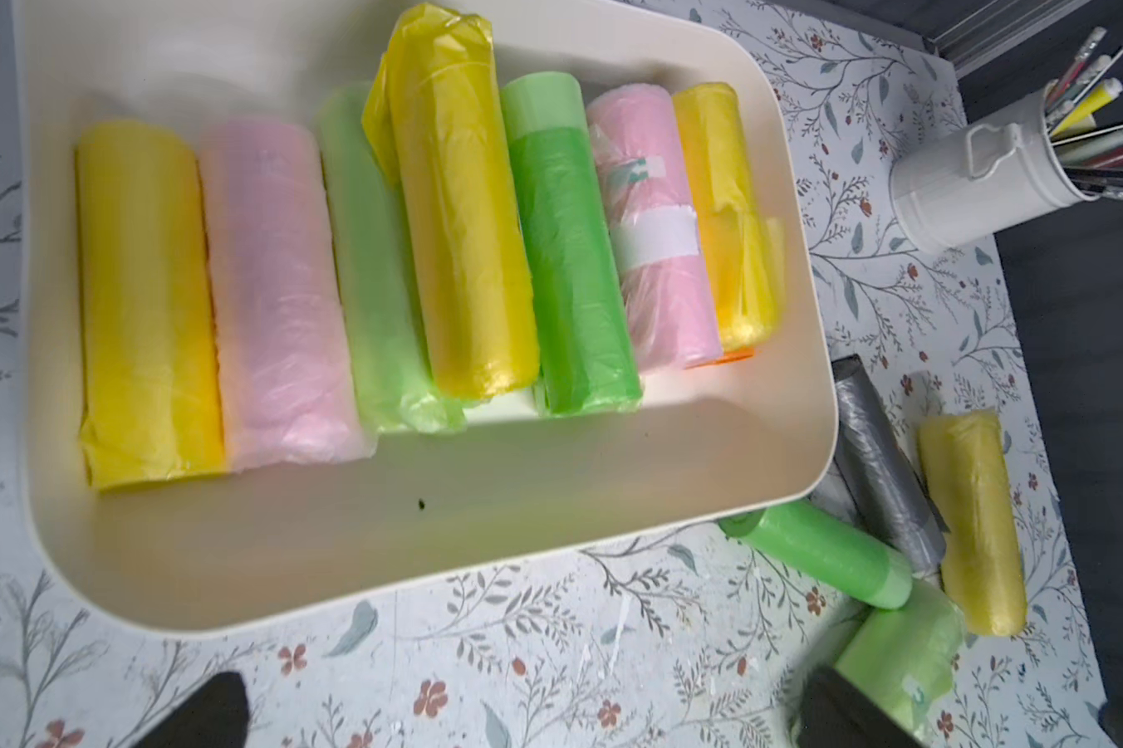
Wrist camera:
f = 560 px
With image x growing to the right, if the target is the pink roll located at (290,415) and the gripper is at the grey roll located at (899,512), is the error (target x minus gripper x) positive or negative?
Negative.
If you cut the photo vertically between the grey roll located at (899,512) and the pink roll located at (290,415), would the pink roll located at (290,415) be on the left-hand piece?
Yes.
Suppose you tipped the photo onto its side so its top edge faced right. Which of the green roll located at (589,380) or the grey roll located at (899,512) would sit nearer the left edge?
The grey roll.
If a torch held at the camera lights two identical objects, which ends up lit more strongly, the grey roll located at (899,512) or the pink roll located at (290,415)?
The pink roll.
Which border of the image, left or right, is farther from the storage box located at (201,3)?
Right.
